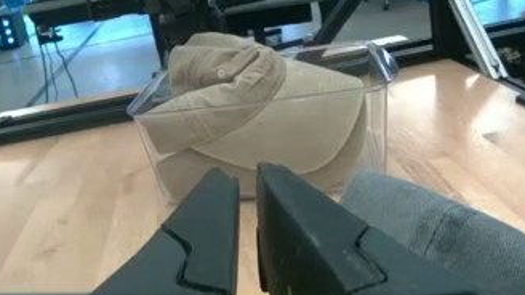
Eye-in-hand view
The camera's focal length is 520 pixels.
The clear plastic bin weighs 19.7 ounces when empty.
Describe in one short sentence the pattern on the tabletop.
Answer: The tabletop has a light wood-grain pattern made up of joined strips.
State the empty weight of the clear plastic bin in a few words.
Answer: 19.7 ounces
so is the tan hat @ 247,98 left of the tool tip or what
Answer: No.
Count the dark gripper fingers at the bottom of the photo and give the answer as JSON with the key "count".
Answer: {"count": 2}
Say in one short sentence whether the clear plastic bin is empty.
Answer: No, the clear plastic bin is not empty.
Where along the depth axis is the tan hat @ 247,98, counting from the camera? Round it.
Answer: Approximately 47cm.
